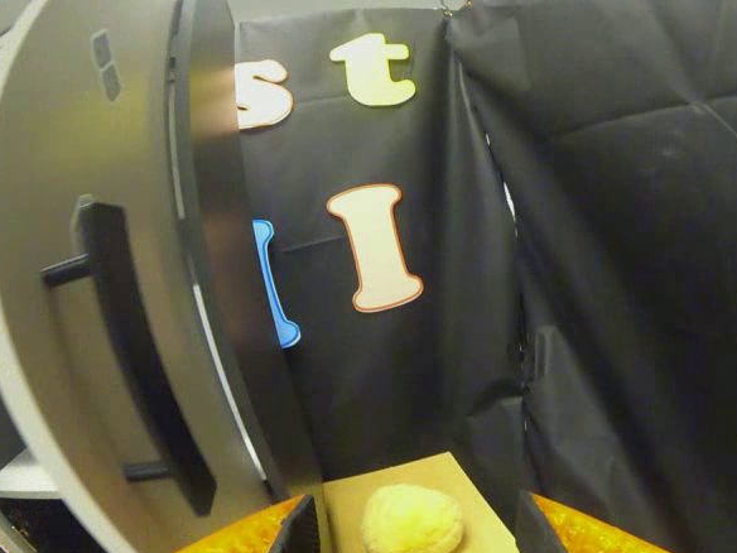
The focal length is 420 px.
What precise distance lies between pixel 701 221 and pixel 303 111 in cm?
82.9

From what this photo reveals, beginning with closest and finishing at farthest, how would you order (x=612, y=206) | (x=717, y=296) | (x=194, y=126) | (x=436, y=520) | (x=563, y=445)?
(x=194, y=126)
(x=717, y=296)
(x=436, y=520)
(x=612, y=206)
(x=563, y=445)

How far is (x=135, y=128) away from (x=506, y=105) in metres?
0.802

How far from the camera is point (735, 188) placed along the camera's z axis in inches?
13.70

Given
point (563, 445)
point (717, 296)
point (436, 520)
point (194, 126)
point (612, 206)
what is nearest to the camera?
point (194, 126)

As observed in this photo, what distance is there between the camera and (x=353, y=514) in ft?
2.136

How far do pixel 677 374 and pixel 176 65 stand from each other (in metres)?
0.830

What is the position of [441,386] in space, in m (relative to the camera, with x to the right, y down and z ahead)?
(0.177, 0.307, 0.951)

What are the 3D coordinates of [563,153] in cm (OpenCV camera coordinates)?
(35.6, -27.8, 67.4)

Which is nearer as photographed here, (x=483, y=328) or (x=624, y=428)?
(x=624, y=428)

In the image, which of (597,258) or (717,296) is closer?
(717,296)

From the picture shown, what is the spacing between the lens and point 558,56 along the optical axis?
59.7 cm

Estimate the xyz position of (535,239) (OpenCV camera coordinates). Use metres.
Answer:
(0.363, -0.102, 0.836)

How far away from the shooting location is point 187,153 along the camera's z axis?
0.315 m

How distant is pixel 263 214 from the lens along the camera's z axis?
82.5cm

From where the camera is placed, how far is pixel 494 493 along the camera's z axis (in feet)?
2.863

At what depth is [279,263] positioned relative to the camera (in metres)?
0.824

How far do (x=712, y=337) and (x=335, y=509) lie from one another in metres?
0.767

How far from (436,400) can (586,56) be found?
922mm

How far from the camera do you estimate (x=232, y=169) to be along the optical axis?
51.6 centimetres

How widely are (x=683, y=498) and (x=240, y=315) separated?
825 millimetres

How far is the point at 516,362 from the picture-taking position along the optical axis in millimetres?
895

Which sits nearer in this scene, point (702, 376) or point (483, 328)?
point (702, 376)
